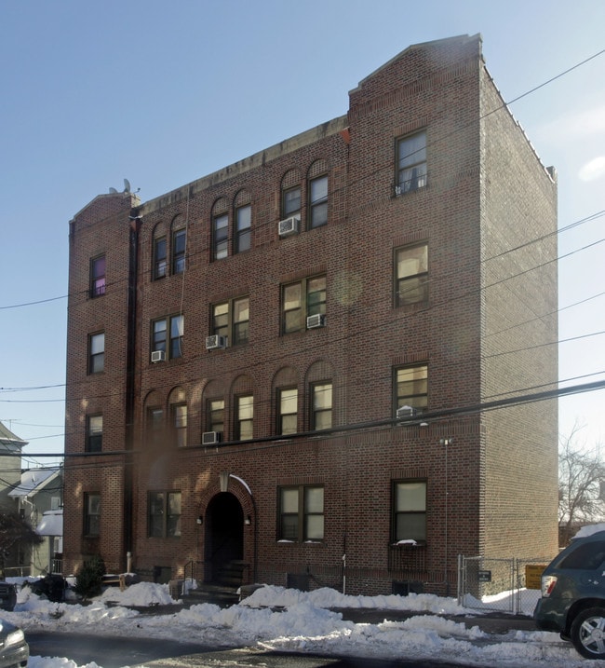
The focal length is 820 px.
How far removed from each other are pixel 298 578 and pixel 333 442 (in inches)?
161

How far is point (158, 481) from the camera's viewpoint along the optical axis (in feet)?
93.6

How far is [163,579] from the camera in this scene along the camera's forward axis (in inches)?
1096

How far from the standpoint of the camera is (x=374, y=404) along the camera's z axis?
22469mm

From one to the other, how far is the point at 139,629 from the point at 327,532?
21.7 feet

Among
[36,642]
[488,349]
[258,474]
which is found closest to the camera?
[36,642]

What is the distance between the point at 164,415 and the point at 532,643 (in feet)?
57.4

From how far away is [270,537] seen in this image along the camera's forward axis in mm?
24500

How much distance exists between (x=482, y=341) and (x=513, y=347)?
2.60 metres

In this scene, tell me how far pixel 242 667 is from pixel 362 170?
49.3 ft

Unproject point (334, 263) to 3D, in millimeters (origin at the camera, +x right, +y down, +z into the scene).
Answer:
(947, -2086, 24188)

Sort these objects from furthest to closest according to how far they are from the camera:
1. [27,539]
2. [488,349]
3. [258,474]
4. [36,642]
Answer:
[27,539], [258,474], [488,349], [36,642]

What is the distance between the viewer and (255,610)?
58.4 ft

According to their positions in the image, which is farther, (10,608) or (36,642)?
(10,608)

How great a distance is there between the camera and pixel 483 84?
21.9m

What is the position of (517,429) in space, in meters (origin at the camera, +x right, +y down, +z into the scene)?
(6.08, 2.70, 23.12)

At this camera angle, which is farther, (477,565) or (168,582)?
(168,582)

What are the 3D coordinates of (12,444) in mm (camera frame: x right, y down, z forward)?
(-19377, 7402, 54812)

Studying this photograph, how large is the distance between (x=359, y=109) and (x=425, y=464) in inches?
413

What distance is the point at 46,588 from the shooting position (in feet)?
82.1

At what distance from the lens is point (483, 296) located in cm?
2103

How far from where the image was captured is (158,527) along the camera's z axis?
28.5 m

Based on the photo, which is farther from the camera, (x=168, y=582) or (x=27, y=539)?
(x=27, y=539)
